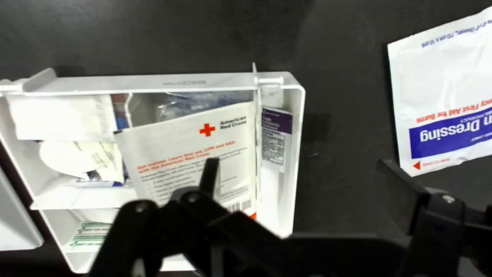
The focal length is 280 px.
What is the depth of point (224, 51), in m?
0.221
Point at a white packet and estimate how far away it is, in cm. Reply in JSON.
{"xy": [63, 119], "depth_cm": 21.0}
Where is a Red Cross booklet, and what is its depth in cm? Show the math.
Position in the image: (184, 142)
Endpoints: (123, 160), (255, 158)
Size in the image = sqrt((255 - 123)^2 + (160 - 158)^2) = 132 px
True size: about 10.2 cm
Depth = focal length * true size / size in the image = 280 * 10.2 / 132 = 21.6 cm
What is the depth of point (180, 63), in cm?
22.5
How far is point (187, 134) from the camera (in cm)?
20.4
